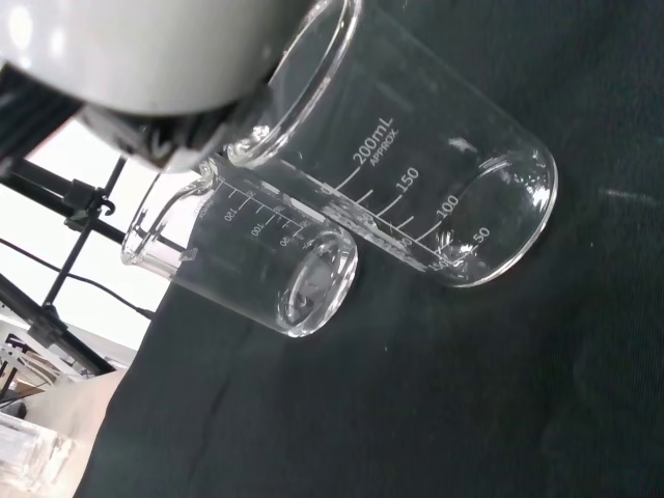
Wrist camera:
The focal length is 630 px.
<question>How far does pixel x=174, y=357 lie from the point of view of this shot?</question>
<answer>That's 476 mm.</answer>
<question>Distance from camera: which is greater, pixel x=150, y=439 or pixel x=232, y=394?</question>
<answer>Pixel x=150, y=439 is further.</answer>
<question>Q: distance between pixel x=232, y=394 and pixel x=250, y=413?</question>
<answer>That's roughly 33 mm.</answer>
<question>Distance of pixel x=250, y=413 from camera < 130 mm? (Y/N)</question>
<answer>N</answer>
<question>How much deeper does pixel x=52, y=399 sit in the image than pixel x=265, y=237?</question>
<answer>Something like 494 mm.</answer>
